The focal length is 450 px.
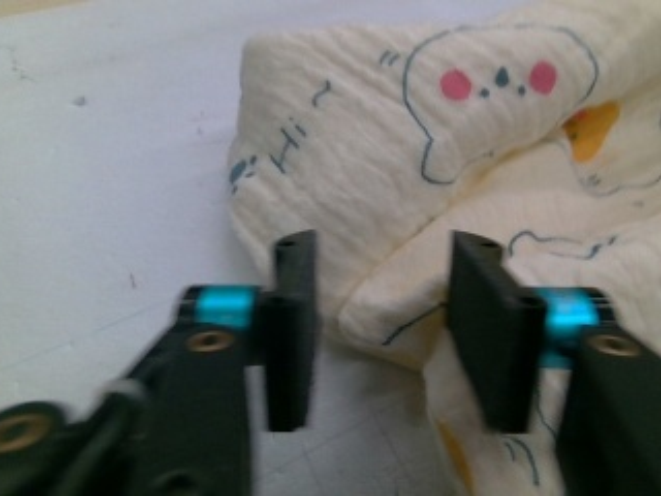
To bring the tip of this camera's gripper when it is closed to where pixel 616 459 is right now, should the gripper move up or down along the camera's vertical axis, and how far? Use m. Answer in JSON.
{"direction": "down", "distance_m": 0.019}

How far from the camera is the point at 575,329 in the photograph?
7.3 centimetres

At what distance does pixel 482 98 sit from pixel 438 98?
0.014m

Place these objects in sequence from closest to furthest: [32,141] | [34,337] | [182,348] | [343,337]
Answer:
[182,348] → [343,337] → [34,337] → [32,141]

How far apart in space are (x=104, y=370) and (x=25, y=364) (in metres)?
0.022

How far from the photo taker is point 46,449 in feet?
0.170

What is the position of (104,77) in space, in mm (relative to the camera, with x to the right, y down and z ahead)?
(-103, -78, 206)

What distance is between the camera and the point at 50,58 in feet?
0.706

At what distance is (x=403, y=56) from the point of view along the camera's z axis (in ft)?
0.400

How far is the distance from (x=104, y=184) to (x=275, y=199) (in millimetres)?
84

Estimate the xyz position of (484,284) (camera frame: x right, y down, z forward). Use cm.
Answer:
(2.8, 0.7, 8.1)

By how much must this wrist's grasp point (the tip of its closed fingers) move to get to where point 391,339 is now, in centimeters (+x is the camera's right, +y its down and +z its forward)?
(0.1, 1.3, -1.2)

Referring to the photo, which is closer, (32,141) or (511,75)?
(511,75)

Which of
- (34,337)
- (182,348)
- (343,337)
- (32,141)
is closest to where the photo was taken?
(182,348)

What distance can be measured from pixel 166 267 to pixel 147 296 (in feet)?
0.036

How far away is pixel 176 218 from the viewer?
156 mm

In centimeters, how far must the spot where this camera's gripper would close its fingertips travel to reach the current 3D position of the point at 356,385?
3.1

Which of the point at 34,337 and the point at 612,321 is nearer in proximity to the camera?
the point at 612,321

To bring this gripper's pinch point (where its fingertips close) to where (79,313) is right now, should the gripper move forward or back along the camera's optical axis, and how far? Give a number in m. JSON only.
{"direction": "forward", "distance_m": 0.021}

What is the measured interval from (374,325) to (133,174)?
0.381 ft

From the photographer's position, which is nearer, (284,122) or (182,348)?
(182,348)

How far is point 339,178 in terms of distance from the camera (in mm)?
112

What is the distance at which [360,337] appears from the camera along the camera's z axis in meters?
0.103

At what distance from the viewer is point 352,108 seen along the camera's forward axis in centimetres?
11.6

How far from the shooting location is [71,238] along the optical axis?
0.151 meters

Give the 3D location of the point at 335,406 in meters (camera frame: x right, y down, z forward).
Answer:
(0.001, 0.041, 0.117)

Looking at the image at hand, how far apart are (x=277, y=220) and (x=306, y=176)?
14mm
